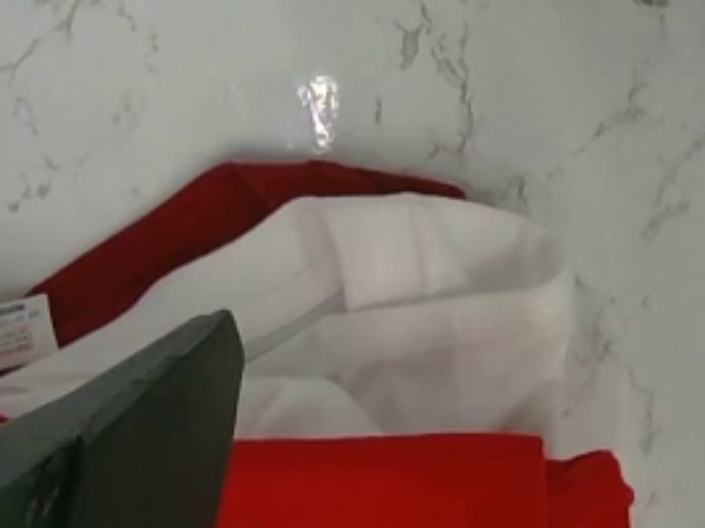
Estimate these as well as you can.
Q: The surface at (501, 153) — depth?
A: Its depth is about 30.8 cm.
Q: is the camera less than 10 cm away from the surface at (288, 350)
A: No
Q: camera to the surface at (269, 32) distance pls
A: Its depth is about 30.6 cm.
